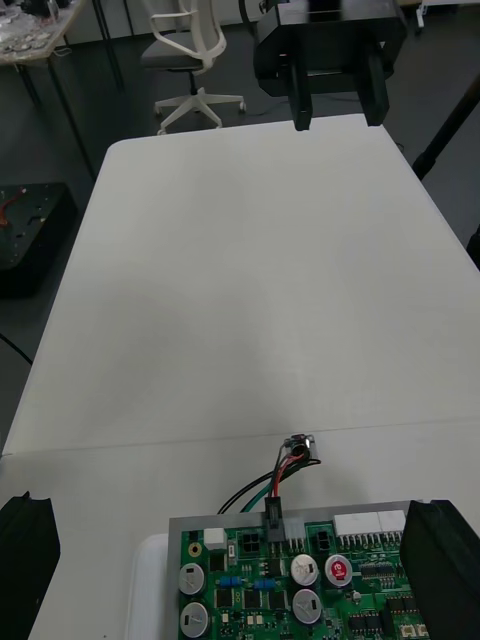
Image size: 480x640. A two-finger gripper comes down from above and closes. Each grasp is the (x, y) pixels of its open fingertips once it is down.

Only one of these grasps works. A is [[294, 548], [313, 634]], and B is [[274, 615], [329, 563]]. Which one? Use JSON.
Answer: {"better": "A", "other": "blocked"}

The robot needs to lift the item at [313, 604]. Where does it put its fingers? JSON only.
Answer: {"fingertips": [[295, 544], [315, 639]]}

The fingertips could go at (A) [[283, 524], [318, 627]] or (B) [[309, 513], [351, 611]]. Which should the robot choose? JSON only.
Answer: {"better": "B", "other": "misses"}

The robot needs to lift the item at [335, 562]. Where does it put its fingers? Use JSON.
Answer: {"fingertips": [[308, 504], [357, 622]]}

